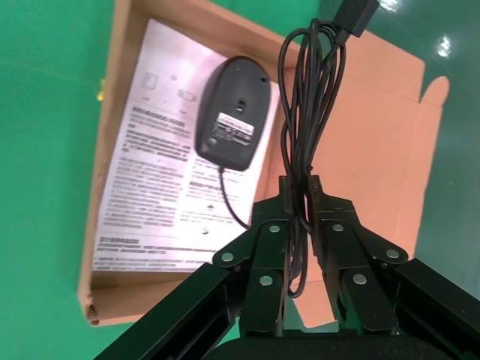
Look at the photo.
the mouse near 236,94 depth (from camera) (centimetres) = 28
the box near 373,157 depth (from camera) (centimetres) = 37
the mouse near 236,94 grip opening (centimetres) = 6
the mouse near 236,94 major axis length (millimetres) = 95
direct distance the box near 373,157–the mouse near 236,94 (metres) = 0.18
